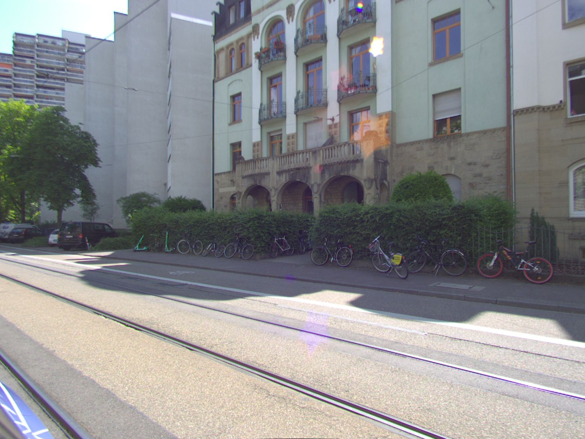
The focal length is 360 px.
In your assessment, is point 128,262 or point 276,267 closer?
point 276,267

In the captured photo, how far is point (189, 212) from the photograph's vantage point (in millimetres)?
22333

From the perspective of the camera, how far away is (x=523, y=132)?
1400 cm

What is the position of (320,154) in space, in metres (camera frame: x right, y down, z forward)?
(1.45, -3.17, 18.35)

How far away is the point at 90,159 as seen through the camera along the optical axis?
32.6 meters

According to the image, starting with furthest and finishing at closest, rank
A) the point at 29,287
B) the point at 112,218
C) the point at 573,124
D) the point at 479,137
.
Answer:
the point at 112,218 > the point at 479,137 > the point at 573,124 > the point at 29,287

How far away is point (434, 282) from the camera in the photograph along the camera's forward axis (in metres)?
9.07

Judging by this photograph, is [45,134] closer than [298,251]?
No

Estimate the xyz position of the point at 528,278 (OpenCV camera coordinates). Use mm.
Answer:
(5756, 1409, 8760)

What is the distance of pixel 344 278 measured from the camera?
10355mm

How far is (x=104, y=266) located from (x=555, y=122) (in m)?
18.5

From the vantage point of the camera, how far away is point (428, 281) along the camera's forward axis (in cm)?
937

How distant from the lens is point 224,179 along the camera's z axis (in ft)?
88.3

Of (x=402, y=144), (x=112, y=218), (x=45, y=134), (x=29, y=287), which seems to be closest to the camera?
(x=29, y=287)

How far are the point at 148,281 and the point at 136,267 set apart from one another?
14.2 feet

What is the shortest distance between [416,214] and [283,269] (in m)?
4.79

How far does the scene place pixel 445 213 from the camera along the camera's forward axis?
1022cm

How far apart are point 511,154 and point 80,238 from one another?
25.8 metres

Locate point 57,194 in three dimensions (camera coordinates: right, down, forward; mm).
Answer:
(-20503, -2110, 32363)

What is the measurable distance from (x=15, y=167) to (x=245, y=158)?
2274cm

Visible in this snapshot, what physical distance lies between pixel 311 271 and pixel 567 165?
1029 cm

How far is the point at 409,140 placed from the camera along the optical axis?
17.3 metres

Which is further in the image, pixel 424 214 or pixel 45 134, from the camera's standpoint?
pixel 45 134
